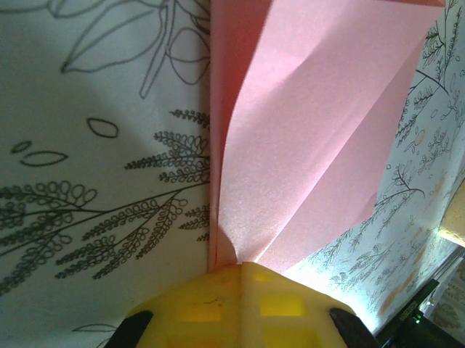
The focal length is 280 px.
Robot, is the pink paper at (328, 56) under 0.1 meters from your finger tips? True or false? true
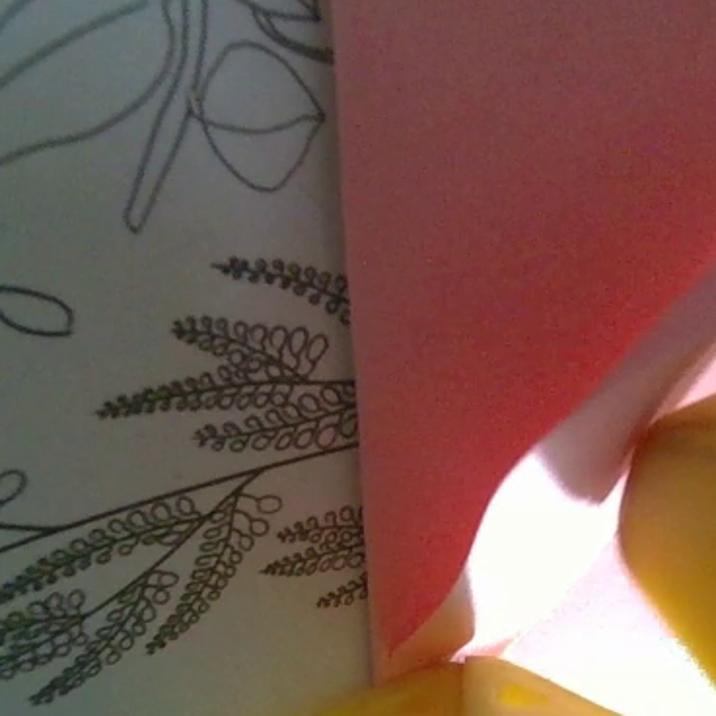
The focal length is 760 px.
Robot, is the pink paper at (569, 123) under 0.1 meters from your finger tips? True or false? true
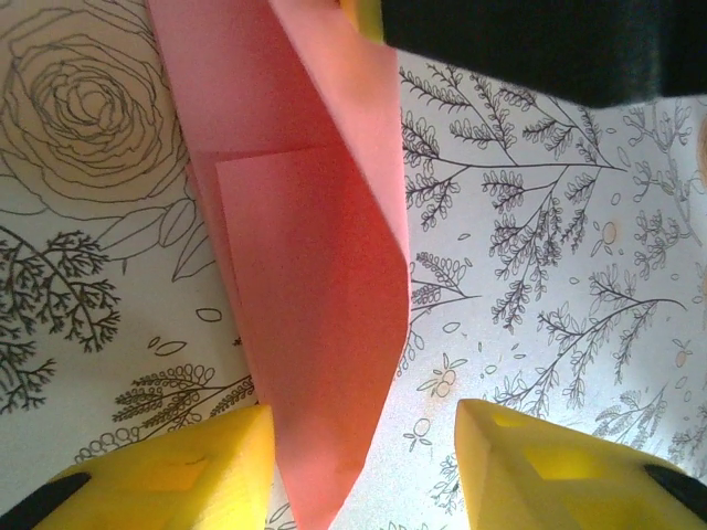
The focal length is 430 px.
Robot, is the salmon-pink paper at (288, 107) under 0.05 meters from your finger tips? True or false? false
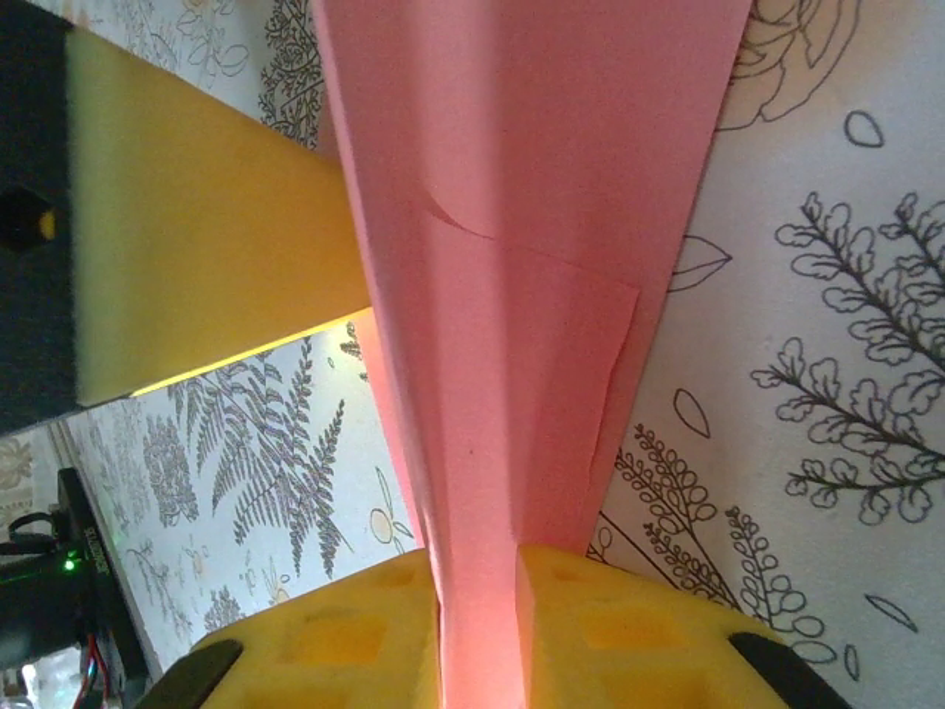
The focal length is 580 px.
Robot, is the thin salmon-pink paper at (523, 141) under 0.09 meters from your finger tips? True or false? true
